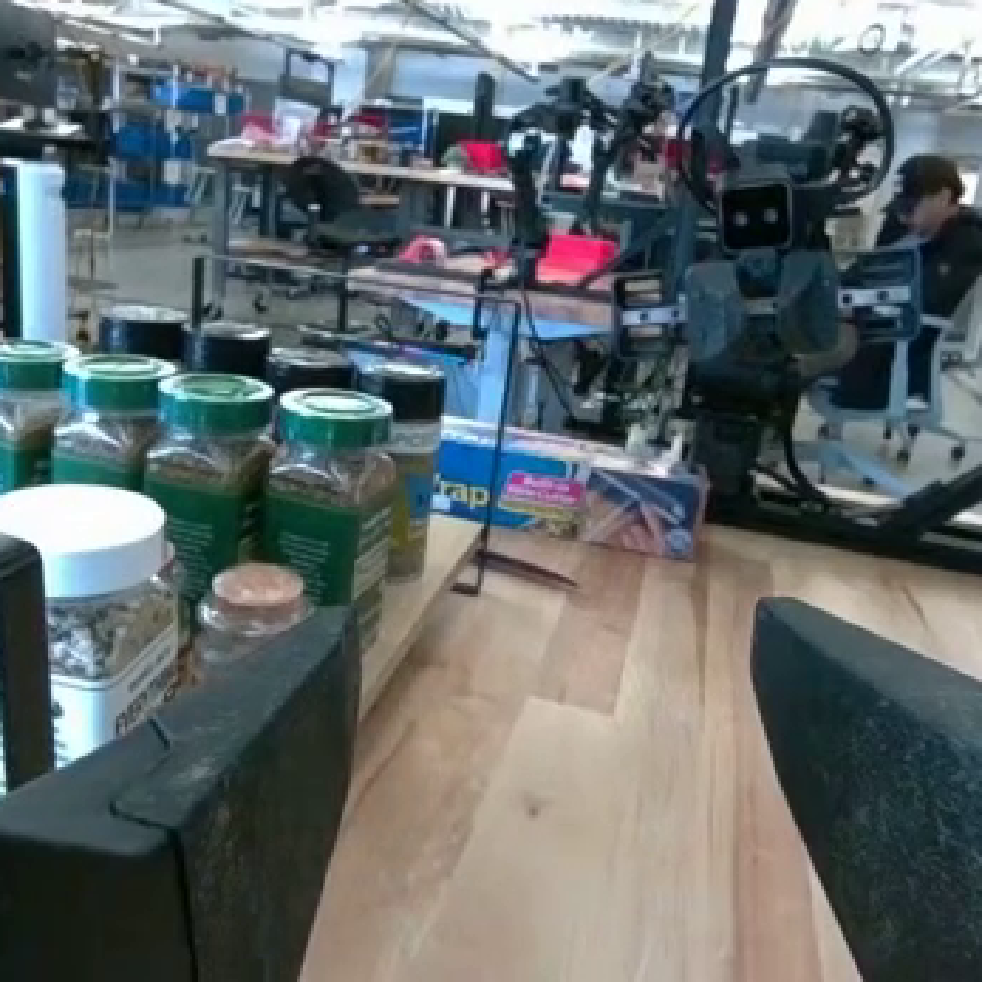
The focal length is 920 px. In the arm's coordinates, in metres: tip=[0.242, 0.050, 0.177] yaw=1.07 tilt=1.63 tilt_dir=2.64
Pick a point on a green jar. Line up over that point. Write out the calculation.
Green jar: pixel (106, 434)
Where the gripper would land: below the picture
Offset right in the picture ~ -0.151 m
Offset up in the picture ~ 0.255 m
Picture right, in the arm's axes = (cos(yaw), sin(yaw)) = (cos(1.07), sin(1.07)) = (0.480, 0.877)
Picture up, in the arm's axes = (-sin(yaw), cos(yaw)) = (-0.877, 0.480)
Move = offset right * picture right + offset up * picture up = -0.151 * (0.480, 0.877) + 0.255 * (-0.877, 0.480) = (-0.296, -0.010) m
New position = tip + move = (0.242, 0.050) + (-0.296, -0.010) = (-0.054, 0.040) m
Length of the move = sqrt((-0.296)**2 + (-0.010)**2) = 0.296 m
Lined up to begin with (within 0.02 m)? 0.296 >= 0.02, so no
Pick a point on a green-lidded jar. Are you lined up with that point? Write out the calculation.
Green-lidded jar: pixel (9, 414)
Where the gripper would land: below the picture
Offset right in the picture ~ -0.194 m
Offset up in the picture ~ 0.264 m
Picture right, in the arm's axes = (cos(yaw), sin(yaw)) = (cos(1.07), sin(1.07)) = (0.480, 0.877)
Picture up, in the arm's axes = (-sin(yaw), cos(yaw)) = (-0.877, 0.480)
Move = offset right * picture right + offset up * picture up = -0.194 * (0.480, 0.877) + 0.264 * (-0.877, 0.480) = (-0.325, -0.043) m
New position = tip + move = (0.242, 0.050) + (-0.325, -0.043) = (-0.083, 0.007) m
Length of the move = sqrt((-0.325)**2 + (-0.043)**2) = 0.328 m
Lined up (within 0.02 m)? 0.328 >= 0.02, so no
